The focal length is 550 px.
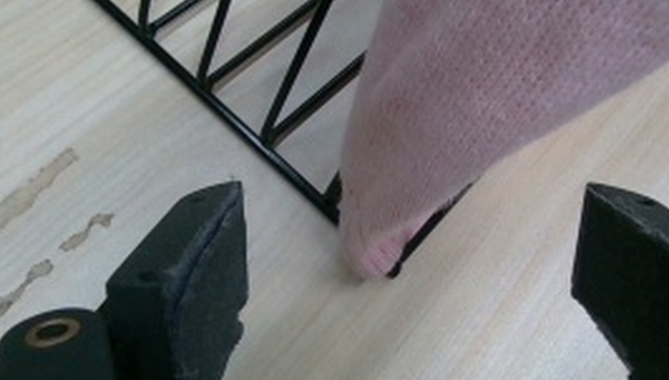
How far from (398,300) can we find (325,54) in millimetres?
101

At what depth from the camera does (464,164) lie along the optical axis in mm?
111

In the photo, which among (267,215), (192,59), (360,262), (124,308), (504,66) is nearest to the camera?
(124,308)

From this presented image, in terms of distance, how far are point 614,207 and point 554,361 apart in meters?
0.11

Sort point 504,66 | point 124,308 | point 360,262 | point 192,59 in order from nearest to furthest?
point 124,308 → point 504,66 → point 360,262 → point 192,59

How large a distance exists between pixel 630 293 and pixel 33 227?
0.18 m

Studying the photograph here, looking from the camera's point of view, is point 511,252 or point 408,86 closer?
point 408,86

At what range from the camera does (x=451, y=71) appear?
0.10 meters

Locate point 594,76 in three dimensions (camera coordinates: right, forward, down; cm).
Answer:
(4.4, 9.0, -1.9)

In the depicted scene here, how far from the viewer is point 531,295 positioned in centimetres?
19.0

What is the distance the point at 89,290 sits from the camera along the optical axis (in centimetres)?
17.8

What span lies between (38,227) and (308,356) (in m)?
0.10

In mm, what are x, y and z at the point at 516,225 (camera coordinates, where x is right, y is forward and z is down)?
(68, 200, 13)

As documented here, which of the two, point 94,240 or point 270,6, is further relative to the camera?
point 270,6

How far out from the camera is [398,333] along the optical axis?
182mm

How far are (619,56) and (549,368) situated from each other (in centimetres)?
12.9

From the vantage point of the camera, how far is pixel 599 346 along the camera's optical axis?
18.6 cm

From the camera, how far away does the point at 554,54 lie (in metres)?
0.09

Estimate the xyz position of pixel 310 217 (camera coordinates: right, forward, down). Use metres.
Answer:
(-0.008, 0.193, 0.010)

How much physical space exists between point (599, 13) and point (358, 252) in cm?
10.1

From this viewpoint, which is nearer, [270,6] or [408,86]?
[408,86]

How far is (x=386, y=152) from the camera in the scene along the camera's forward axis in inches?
4.90

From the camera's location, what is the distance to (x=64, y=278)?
0.587ft
